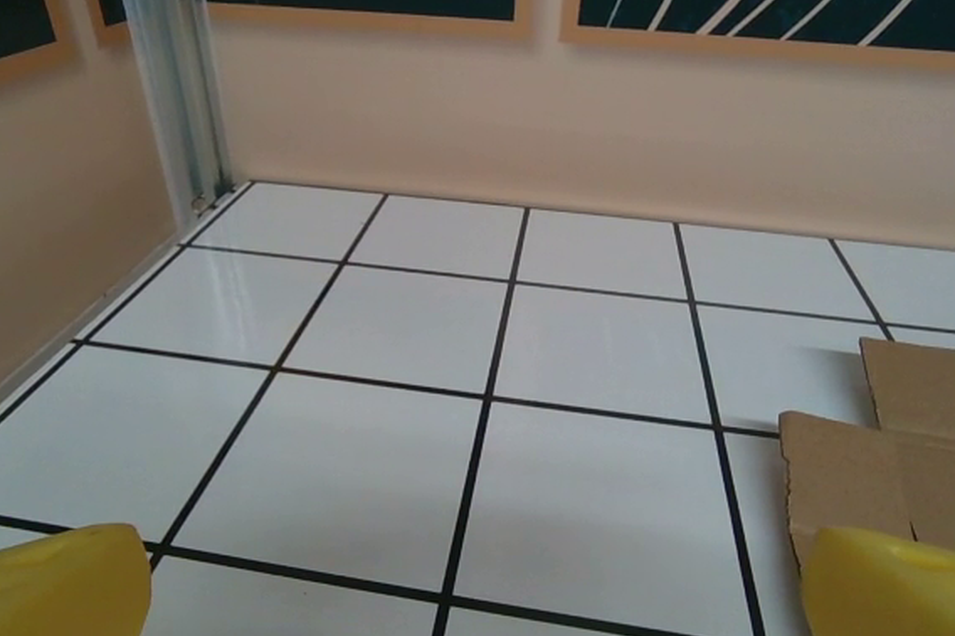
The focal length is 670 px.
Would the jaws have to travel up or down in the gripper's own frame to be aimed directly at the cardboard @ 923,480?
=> Down.
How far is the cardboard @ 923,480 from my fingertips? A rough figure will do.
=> 240 mm.
